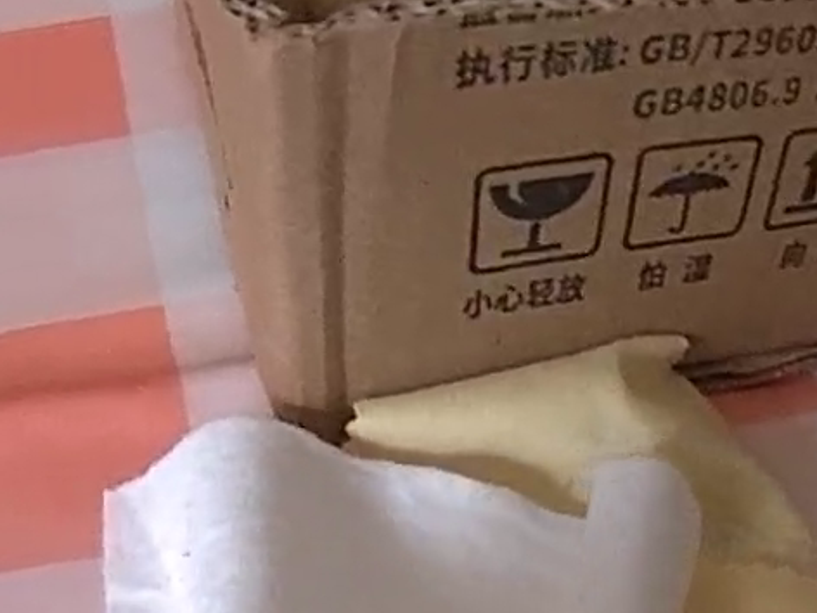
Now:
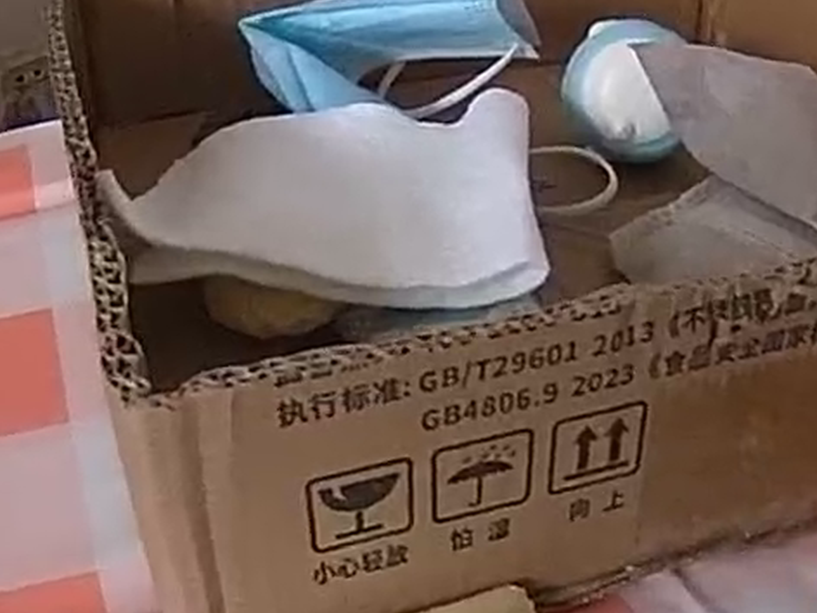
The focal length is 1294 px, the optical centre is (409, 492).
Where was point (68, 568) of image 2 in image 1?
[126, 301]
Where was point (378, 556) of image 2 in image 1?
[547, 288]
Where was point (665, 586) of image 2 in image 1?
out of view
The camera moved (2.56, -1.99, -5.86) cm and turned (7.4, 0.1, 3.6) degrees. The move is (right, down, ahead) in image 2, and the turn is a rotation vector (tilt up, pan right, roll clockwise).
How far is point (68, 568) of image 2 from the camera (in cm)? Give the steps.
Same point in image 1: (126, 301)
Lens distortion: too large to triangulate
Depth ≈ 29.5 cm
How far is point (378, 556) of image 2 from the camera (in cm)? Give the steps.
Same point in image 1: (547, 288)
Lens distortion: small
Corrected for the turn = (547, 288) rotated by (-7.4, -0.1, -3.6) degrees = (535, 449)
Parallax in x = 535 - 378 = 157 px
Pixels from centre = 535 - 409 = 126 px
Depth = (focal length × move right - pixels from centre × move ahead) / parallax = (1294 × 2.56 - 126 × (-5.86)) / 157 = (3312.64 - (-738.36)) / 157 = 4051 / 157 = 25.8 cm
